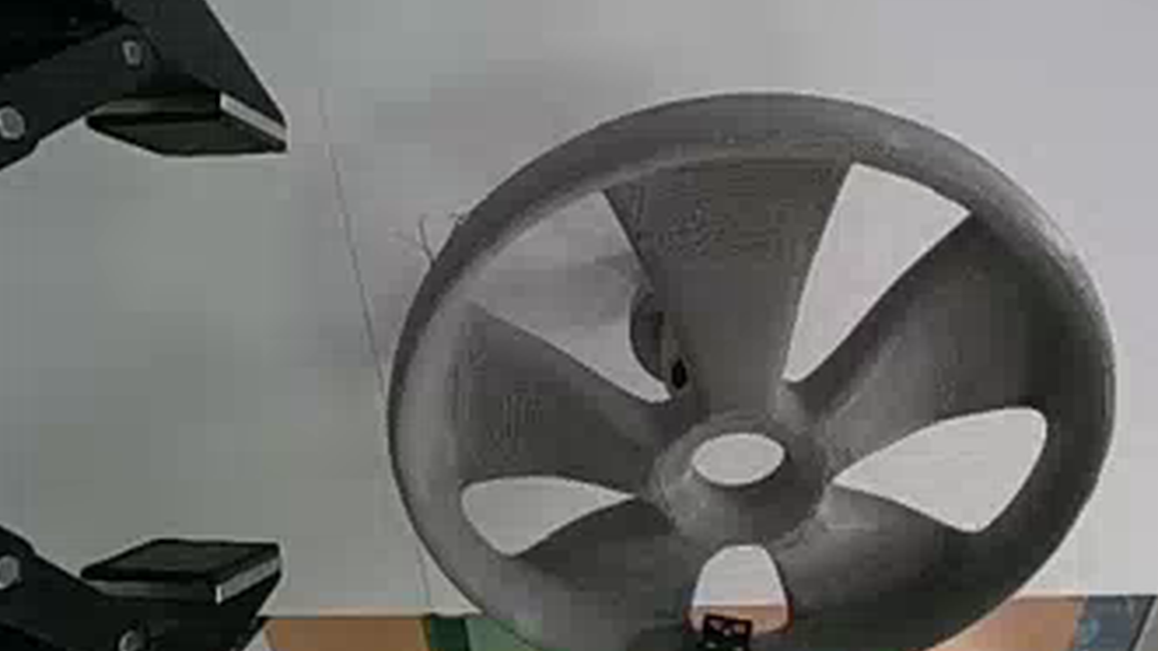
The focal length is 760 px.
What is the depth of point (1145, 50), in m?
0.39
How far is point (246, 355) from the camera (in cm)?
48.0
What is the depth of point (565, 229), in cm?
43.9
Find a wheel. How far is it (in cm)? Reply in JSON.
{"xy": [568, 596], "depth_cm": 37.6}
